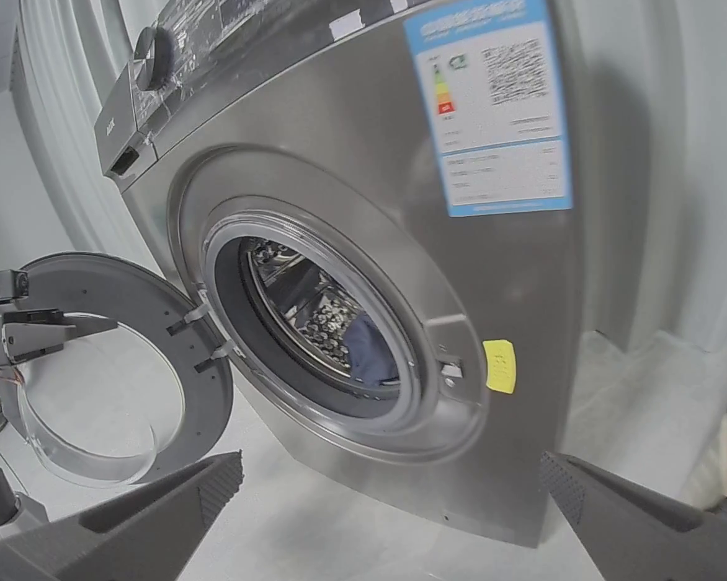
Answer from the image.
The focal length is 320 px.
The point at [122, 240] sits 153.2 centimetres from the camera.
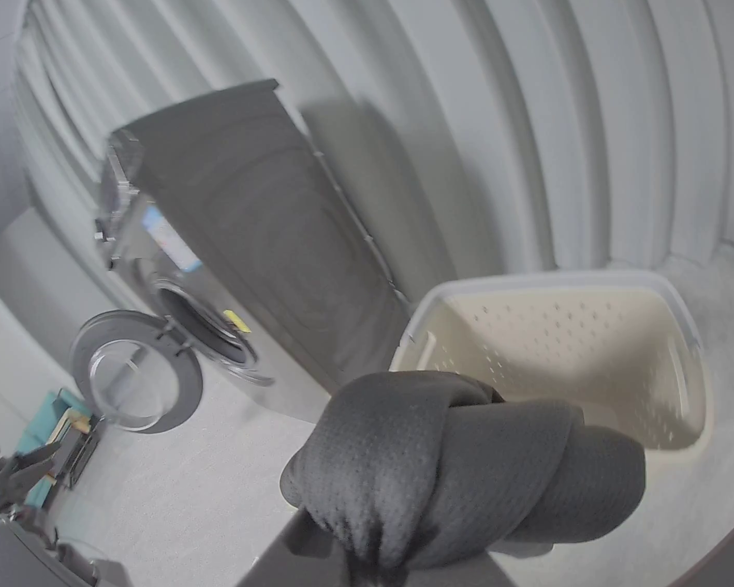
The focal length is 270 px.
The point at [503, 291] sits 41.3 centimetres from the camera.
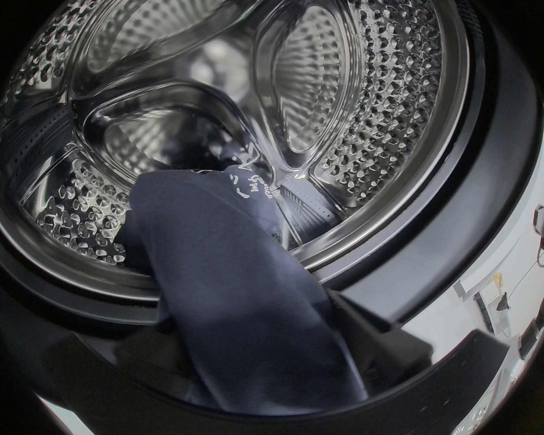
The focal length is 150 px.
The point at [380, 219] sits 11.5 centimetres from the camera.
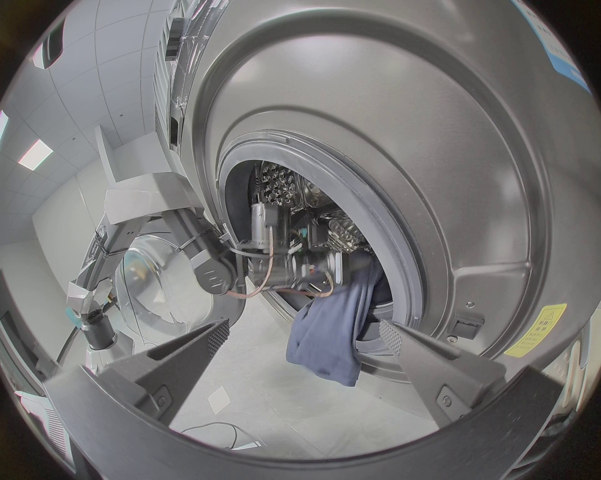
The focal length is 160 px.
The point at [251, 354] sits 59.5 centimetres from the camera.
